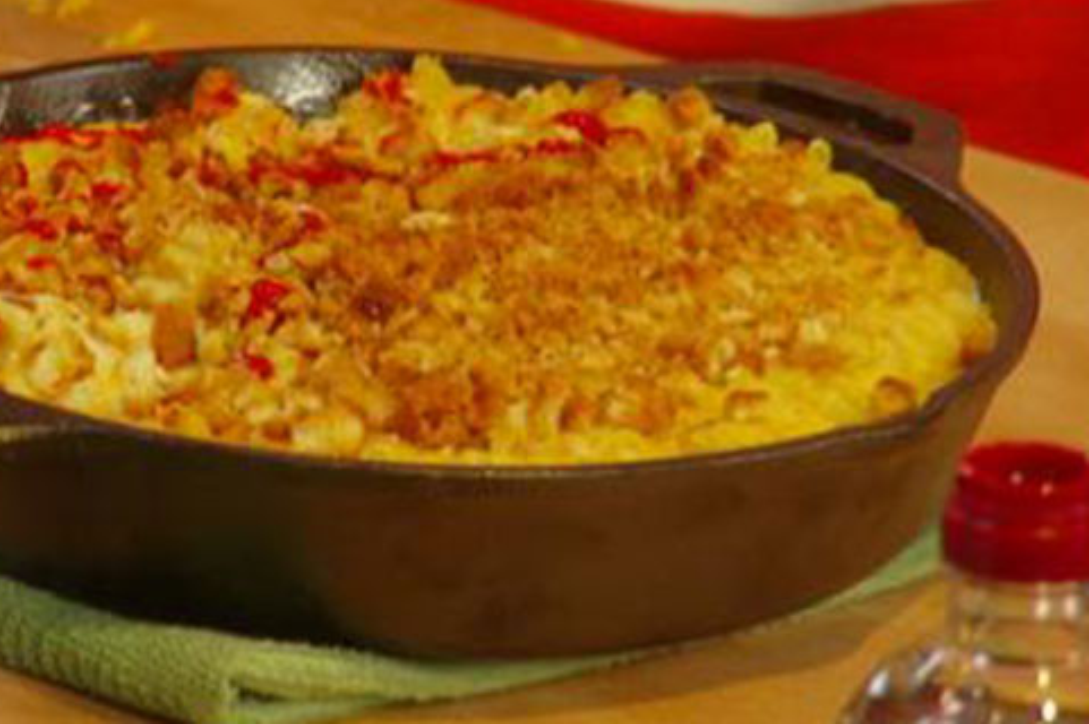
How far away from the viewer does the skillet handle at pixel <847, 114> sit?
1.33 m

